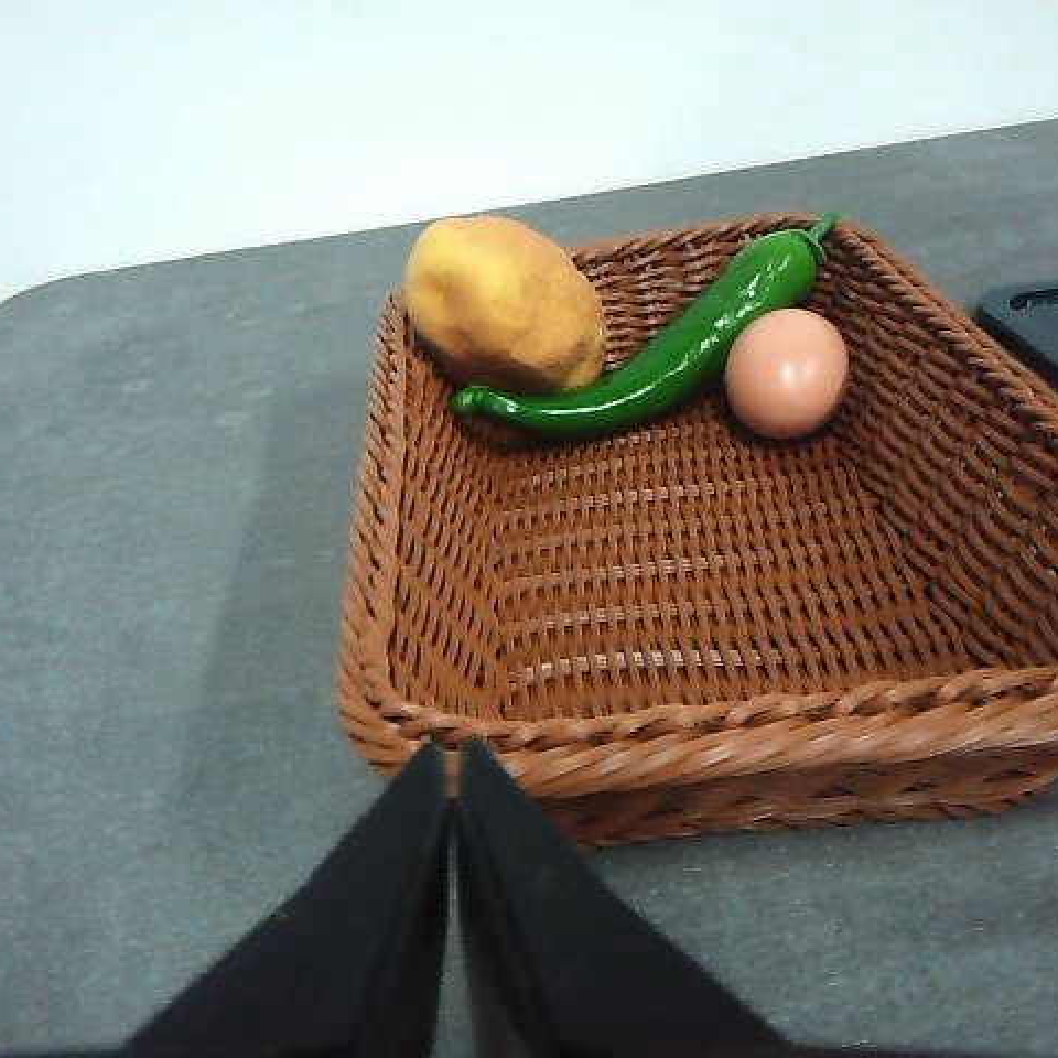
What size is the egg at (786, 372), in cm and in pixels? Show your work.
Actual size ≈ 4.8 cm
Opposite edges: (786, 309), (786, 437)
Size in pixels = 437 - 309 = 128 px
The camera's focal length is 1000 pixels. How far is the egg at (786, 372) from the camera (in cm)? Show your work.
Distance from the camera = focal length · actual size / size in pixels = 1000 · 4.8 / 128 = 37.5 cm
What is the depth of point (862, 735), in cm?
19.2
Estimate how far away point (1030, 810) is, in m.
0.24
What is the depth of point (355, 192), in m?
0.69
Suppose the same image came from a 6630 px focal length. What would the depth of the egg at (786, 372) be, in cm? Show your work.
Distance from the camera = focal length · actual size / size in pixels = 6630 · 4.8 / 128 = 248.6 cm
